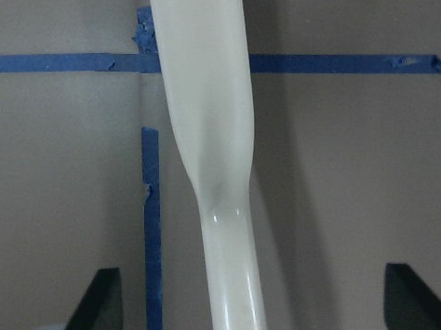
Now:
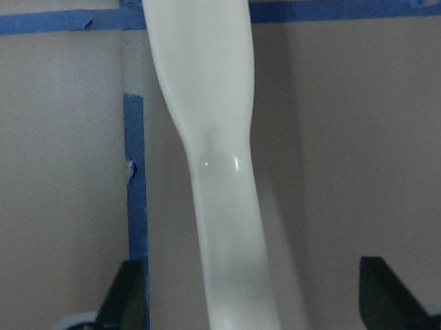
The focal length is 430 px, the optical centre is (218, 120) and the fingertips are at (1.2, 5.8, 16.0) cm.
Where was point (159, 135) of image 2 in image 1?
[172, 163]
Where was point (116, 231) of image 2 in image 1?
[134, 242]
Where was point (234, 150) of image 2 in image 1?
[237, 202]
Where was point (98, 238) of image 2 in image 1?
[118, 246]
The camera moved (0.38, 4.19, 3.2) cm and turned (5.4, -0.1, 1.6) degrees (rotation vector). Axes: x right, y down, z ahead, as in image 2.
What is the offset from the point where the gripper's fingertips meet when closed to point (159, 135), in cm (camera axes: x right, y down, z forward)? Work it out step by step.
In image 1: (172, 163)
Lens distortion: small
With the camera's turn undone = (172, 163) rotated by (-5.4, 0.1, -1.6) degrees = (174, 206)
Parallax in y = 206 - 135 = 71 px
Pixels from centre = 206 - 120 = 86 px
Depth = (focal length × move down - pixels from centre × move ahead) / parallax = (430 × 4.19 - 86 × 3.2) / 71 = (1801.7 - 275.2) / 71 = 1526.5 / 71 = 21.5 cm
Right of the camera = (x - centre x) × depth / focal length = (159 - 218) × 21.5 / 430 = -3.0 cm
Down from the camera = (y - centre y) × depth / focal length = (135 - 120) × 21.5 / 430 = 0.8 cm
Offset = (right, down, depth) - fingertips = (-3.0, 0.8, 21.5) - (1.2, 5.8, 16.0) = (-4.2, -5.0, 5.5) cm
If I closed now, would that point be between the fingertips? no
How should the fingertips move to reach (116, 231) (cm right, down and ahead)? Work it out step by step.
In image 1: (134, 242)
Lens distortion: small
With the camera's turn undone = (134, 242) rotated by (-5.4, 0.1, -1.6) degrees = (136, 289)
Parallax in y = 289 - 231 = 58 px
Pixels from centre = 289 - 120 = 169 px
Depth = (focal length × move down - pixels from centre × move ahead) / parallax = (430 × 4.19 - 169 × 3.2) / 58 = (1801.7 - 540.8) / 58 = 1260.9 / 58 = 21.7 cm
Right of the camera = (x - centre x) × depth / focal length = (116 - 218) × 21.7 / 430 = -5.1 cm
Down from the camera = (y - centre y) × depth / focal length = (231 - 120) × 21.7 / 430 = 5.6 cm
Offset = (right, down, depth) - fingertips = (-5.1, 5.6, 21.7) - (1.2, 5.8, 16.0) = (-6.3, -0.2, 5.7) cm
If I closed now, would that point be between the fingertips? no
